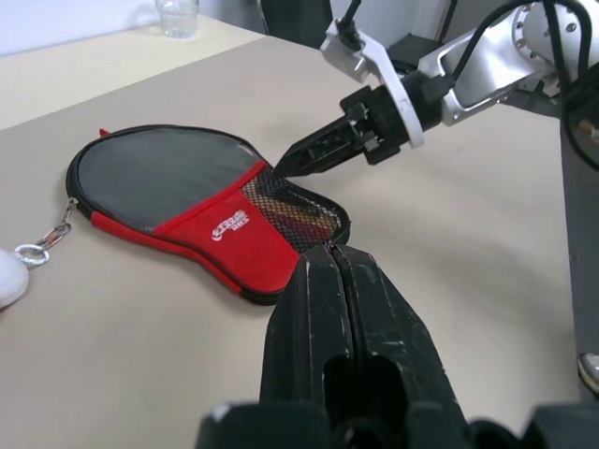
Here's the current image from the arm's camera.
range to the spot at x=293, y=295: 7.1cm
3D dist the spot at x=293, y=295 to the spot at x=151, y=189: 28.8cm
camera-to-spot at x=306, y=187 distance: 37.4cm
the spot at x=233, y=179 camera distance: 35.0cm
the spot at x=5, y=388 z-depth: 20.8cm
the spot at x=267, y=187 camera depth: 34.7cm
